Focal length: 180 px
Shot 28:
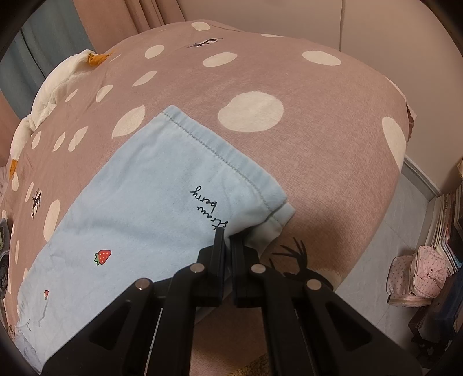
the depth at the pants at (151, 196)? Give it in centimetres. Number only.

14.1

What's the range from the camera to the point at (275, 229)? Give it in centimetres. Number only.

11.1

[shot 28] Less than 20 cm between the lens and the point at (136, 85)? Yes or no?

No.

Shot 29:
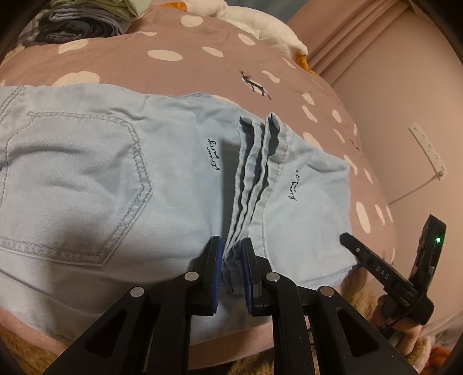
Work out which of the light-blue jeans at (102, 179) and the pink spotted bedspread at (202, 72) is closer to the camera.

light-blue jeans

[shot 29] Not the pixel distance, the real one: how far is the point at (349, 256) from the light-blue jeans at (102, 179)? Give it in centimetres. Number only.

25.5

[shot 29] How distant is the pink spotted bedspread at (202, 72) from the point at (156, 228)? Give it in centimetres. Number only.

27.9

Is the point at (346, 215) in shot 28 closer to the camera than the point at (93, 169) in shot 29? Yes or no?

No.

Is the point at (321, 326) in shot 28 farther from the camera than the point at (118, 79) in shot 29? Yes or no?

No.

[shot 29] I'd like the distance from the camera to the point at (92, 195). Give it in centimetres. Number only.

7.5

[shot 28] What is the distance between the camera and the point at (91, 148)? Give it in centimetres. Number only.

21.9

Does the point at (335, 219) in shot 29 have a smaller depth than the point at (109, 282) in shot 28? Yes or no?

No.

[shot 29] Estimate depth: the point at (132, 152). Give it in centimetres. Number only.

9.9

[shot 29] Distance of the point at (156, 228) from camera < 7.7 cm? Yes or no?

No.

